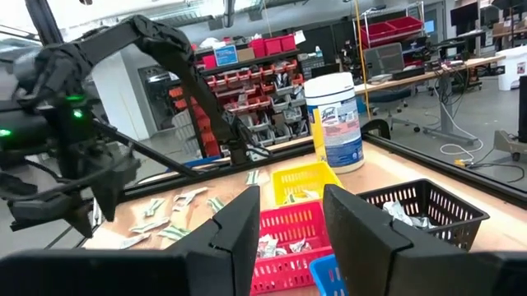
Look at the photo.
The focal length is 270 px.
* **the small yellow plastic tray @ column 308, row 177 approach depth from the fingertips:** 38.1 centimetres
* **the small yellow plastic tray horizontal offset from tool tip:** right by 7.5 centimetres
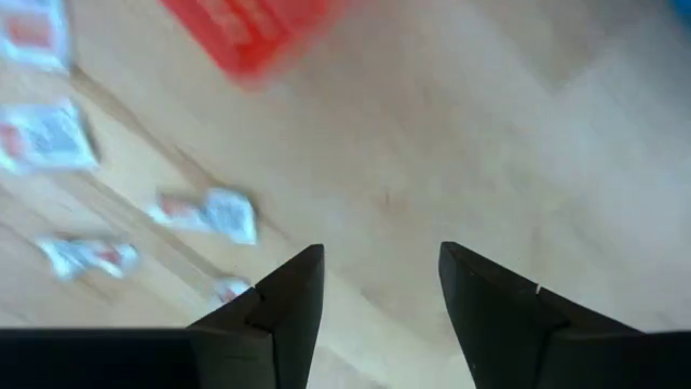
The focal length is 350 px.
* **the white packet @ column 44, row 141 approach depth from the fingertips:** 9.1 centimetres
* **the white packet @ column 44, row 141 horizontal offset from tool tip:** left by 17.5 centimetres
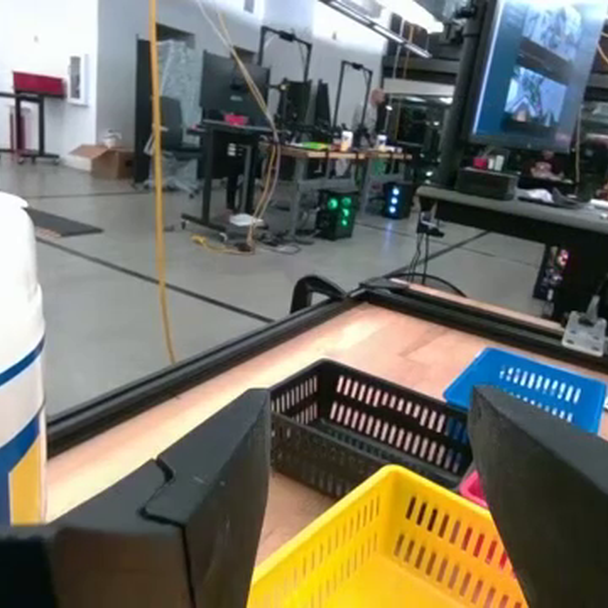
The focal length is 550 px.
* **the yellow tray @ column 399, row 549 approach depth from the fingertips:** 15.8 centimetres
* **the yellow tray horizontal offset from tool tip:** right by 3.9 centimetres
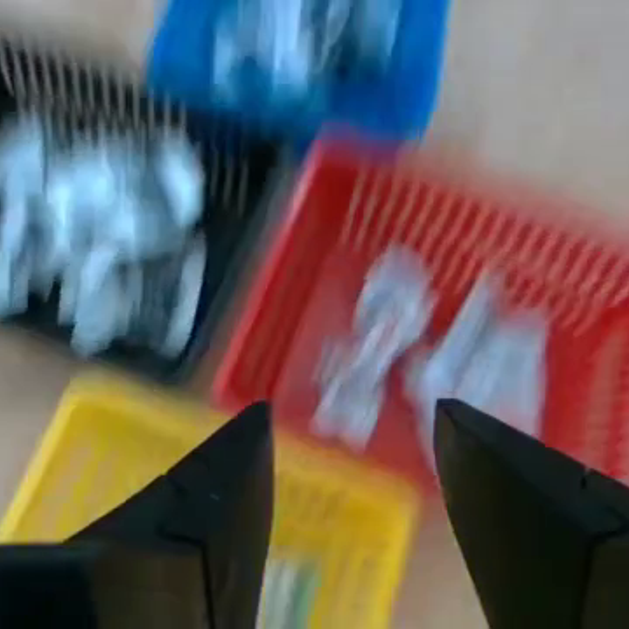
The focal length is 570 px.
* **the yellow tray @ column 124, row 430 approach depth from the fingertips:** 6.8 centimetres
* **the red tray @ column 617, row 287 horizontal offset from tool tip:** right by 11.6 centimetres
